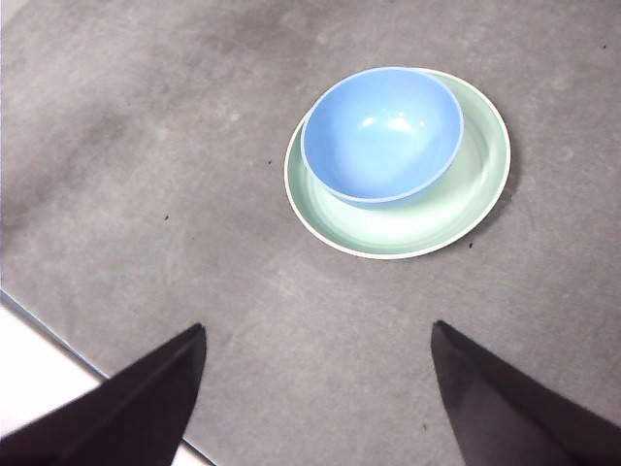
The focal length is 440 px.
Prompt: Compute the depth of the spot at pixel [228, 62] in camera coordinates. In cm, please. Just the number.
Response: 53.5

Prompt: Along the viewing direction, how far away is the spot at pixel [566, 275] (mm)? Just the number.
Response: 344

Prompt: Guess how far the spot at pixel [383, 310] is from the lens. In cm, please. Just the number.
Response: 36.7

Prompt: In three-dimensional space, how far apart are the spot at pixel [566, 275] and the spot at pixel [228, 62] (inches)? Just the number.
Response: 17.0

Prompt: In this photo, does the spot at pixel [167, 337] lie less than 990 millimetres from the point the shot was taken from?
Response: Yes.

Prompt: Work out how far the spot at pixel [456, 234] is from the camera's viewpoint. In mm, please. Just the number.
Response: 353

